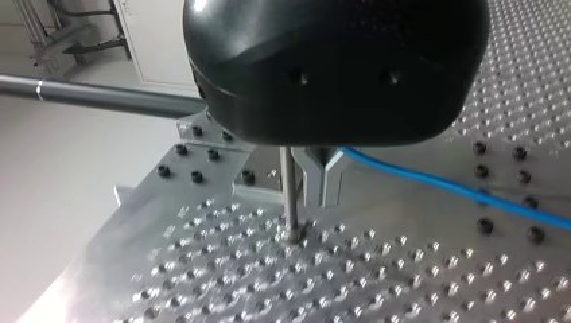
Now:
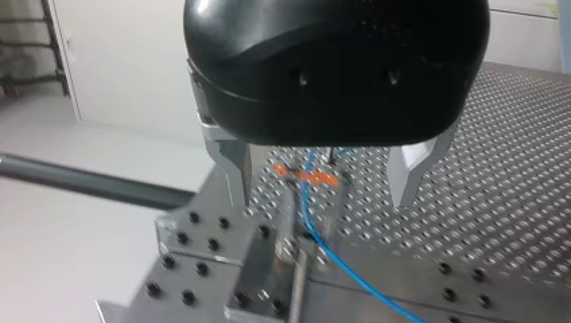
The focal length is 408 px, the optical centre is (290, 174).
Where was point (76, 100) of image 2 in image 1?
[137, 61]
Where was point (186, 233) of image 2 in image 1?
[202, 128]
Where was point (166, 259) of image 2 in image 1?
[178, 146]
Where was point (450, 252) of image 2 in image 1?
[490, 134]
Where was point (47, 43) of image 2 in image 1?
[108, 10]
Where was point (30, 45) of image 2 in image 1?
[93, 13]
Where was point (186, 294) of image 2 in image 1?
[195, 173]
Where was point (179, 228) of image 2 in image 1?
[195, 124]
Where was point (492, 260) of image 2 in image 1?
[540, 140]
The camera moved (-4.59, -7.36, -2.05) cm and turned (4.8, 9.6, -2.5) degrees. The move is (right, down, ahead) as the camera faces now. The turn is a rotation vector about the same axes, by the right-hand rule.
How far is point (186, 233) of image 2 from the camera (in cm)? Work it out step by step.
Match in image 1: (202, 128)
Lens distortion: small
Corrected for the turn = (202, 128) rotated by (-4.8, -9.6, 2.5) degrees = (129, 155)
Disparity in y = 155 - 233 = -78 px
Pixels from centre = 155 - 174 = -19 px
Depth = (focal length * move down - pixels from centre * move ahead) / disparity = (408 * (-7.36) - (-19) * (-2.05)) / (-78) = (-3002.88 - 38.95) / (-78) = -3041.83 / (-78) = 39.0 cm
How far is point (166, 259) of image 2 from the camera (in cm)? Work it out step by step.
Match in image 1: (178, 146)
Lens distortion: small
Corrected for the turn = (178, 146) rotated by (-4.8, -9.6, 2.5) degrees = (101, 173)
Disparity in y = 173 - 259 = -86 px
Pixels from centre = 173 - 174 = -1 px
Depth = (focal length * move down - pixels from centre * move ahead) / disparity = (408 * (-7.36) - (-1) * (-2.05)) / (-86) = (-3002.88 - 2.05) / (-86) = -3004.93 / (-86) = 34.9 cm
